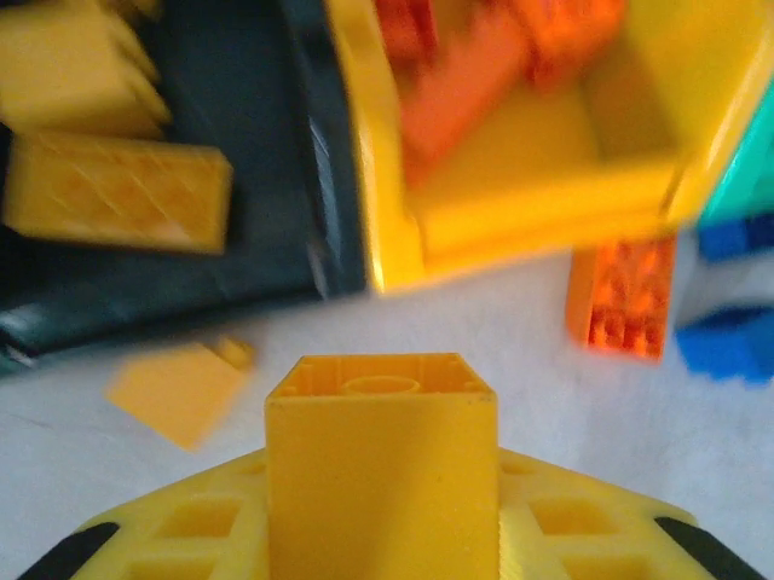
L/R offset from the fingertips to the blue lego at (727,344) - 128 millimeters right
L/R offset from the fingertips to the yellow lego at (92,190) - 94 millimeters left
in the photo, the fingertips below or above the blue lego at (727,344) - below
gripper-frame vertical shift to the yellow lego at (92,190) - 35 millimeters up
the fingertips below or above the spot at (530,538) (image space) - above
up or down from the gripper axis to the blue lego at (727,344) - down
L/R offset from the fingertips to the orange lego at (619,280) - 88 millimeters right
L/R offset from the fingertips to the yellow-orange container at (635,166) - 82 millimeters right
